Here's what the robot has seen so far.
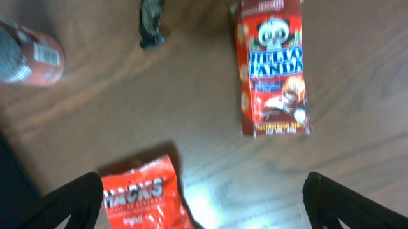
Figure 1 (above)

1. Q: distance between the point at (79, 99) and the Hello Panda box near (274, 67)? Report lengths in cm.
24.7 centimetres.
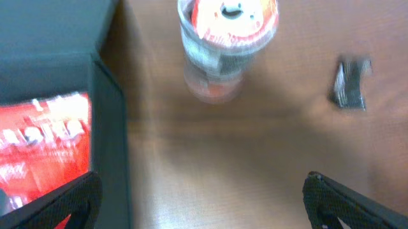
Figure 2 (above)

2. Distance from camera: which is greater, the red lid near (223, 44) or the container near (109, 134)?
The container.
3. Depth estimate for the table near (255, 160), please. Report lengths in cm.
22.3 centimetres.
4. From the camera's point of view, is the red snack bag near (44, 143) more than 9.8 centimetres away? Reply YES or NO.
YES.
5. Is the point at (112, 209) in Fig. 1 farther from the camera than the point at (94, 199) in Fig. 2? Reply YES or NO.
YES.
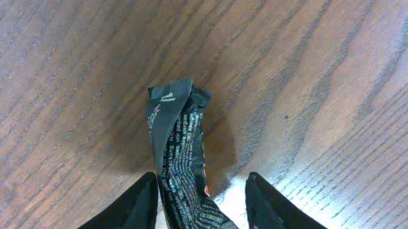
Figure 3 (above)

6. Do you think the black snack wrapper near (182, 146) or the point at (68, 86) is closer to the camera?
The black snack wrapper near (182, 146).
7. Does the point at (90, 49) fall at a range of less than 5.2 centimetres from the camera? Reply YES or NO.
NO.
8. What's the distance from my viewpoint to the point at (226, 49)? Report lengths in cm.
10.3 centimetres.
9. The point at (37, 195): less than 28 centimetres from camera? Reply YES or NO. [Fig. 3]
YES.
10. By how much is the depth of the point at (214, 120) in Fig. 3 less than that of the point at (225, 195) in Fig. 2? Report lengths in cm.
10.2 centimetres.
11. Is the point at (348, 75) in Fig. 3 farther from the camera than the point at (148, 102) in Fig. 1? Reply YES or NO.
NO.
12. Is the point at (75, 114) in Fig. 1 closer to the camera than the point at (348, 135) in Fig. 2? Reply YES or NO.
NO.
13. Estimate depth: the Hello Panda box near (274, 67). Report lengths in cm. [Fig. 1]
20.8 centimetres.
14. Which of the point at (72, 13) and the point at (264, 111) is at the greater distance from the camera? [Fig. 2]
The point at (264, 111).
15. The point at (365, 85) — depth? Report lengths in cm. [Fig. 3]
10.2 centimetres.
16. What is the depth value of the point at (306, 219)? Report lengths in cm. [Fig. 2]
21.0 centimetres.
